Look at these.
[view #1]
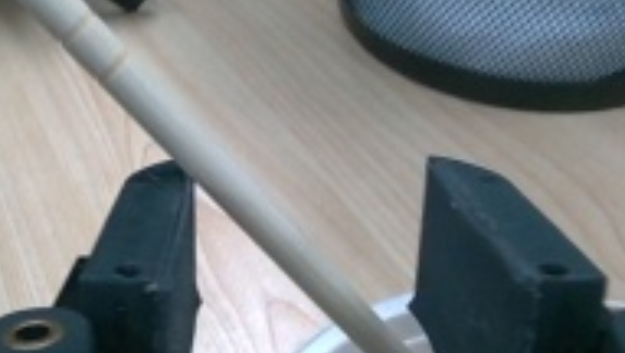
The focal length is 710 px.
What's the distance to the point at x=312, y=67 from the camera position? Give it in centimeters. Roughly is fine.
Looks like 35 centimeters.
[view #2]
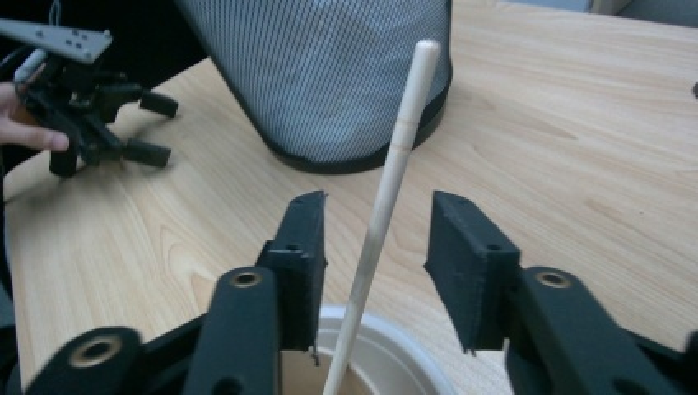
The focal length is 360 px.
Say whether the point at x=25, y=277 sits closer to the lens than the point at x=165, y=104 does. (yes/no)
Yes
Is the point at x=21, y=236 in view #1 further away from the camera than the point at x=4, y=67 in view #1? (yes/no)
No
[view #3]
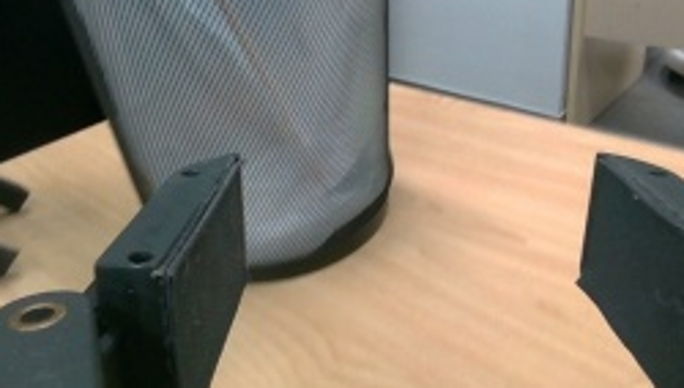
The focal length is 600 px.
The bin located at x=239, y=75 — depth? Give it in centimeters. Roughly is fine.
The depth is 34 centimeters.
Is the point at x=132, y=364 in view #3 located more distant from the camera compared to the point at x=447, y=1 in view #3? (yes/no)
No
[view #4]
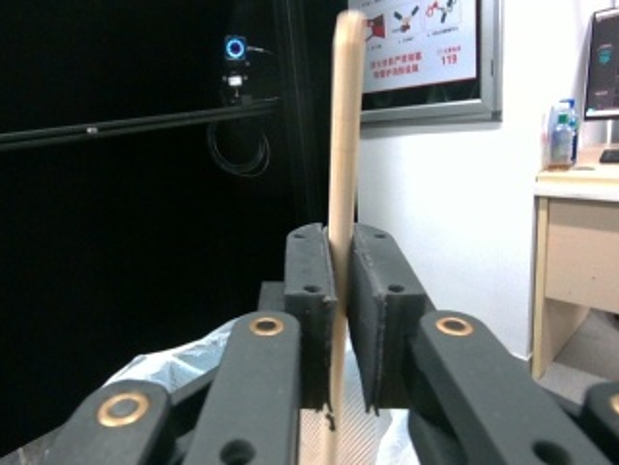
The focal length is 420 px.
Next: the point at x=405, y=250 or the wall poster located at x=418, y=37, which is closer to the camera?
It looks like the wall poster located at x=418, y=37 is nearer.
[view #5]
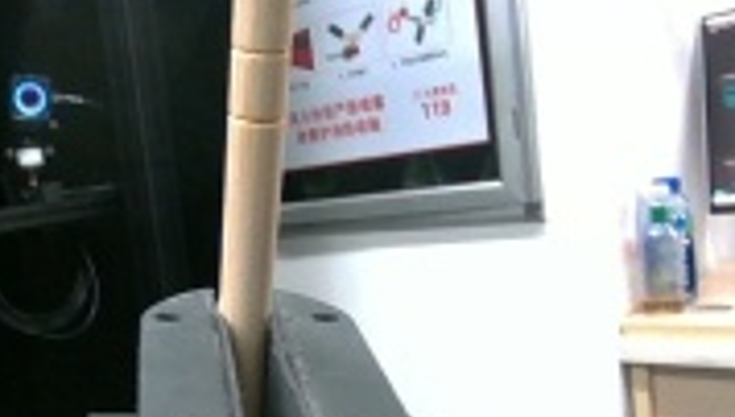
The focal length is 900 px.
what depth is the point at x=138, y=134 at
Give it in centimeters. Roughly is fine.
Roughly 157 centimeters.
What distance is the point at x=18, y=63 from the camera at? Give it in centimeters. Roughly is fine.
152 centimeters.
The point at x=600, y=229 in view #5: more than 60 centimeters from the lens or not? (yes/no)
Yes
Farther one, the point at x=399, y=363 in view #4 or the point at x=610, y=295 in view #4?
the point at x=610, y=295 in view #4
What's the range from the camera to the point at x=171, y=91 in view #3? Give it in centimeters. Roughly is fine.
35 centimeters.
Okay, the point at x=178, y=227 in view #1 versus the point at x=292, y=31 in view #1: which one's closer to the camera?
the point at x=178, y=227 in view #1
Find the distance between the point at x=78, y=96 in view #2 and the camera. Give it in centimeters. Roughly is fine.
Its depth is about 34 centimeters.
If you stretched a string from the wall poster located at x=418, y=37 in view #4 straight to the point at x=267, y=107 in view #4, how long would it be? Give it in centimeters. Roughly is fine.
About 56 centimeters, straight-line.
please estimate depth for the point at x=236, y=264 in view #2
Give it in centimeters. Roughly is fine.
I'd say 27 centimeters.
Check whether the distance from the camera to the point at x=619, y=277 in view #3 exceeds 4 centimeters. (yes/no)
Yes
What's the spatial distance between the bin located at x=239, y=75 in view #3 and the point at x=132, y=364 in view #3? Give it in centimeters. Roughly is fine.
Straight line: 28 centimeters.
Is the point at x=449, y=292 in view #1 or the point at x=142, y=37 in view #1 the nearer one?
It looks like the point at x=449, y=292 in view #1 is nearer.
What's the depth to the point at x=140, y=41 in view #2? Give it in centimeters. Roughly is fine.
It's about 107 centimeters away.
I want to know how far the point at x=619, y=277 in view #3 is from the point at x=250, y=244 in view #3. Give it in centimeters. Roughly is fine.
The distance is about 33 centimeters.
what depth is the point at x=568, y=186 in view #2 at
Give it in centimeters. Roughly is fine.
It's roughly 25 centimeters from the lens.
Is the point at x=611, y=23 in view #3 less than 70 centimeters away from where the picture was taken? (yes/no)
No
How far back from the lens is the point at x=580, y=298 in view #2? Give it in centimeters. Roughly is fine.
6 centimeters or so.
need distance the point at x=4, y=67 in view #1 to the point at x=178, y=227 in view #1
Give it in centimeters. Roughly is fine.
I'd say 31 centimeters.
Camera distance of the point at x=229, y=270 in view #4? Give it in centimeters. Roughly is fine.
I'd say 155 centimeters.
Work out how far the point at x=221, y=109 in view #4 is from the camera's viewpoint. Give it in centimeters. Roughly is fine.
138 centimeters.
